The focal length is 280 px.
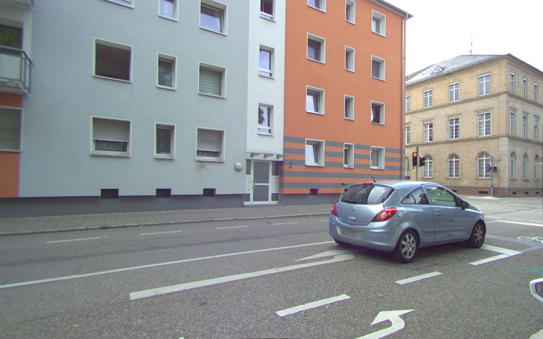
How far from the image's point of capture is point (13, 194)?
8.89 m

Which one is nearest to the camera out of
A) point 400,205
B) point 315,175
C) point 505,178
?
point 400,205

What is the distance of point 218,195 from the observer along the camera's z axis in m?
12.6

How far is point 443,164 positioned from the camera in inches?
1290

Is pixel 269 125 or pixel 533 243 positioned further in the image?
pixel 269 125

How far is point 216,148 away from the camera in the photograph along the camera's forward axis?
12586mm

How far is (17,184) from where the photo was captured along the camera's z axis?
894cm

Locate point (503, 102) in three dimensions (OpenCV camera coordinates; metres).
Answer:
(23.11, -6.63, 27.95)

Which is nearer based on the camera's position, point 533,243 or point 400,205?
point 400,205

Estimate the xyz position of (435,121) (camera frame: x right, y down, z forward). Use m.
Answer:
(19.55, -5.79, 33.66)

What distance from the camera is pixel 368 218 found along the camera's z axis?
16.5ft

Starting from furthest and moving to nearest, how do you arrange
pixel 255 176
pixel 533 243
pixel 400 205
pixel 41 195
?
1. pixel 255 176
2. pixel 41 195
3. pixel 533 243
4. pixel 400 205

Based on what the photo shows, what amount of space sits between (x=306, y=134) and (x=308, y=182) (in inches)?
97.2

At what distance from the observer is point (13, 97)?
8921mm

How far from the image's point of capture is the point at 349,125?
1643 centimetres

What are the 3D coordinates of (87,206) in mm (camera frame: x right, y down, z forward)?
(-6720, 1197, 10060)

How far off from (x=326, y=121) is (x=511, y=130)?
26.0 meters

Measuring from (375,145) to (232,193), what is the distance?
32.8ft

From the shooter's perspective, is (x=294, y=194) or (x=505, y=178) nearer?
(x=294, y=194)

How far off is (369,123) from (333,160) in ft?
12.1

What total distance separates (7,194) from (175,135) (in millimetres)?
5532

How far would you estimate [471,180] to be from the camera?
30.0 m

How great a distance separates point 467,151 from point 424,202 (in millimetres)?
31289
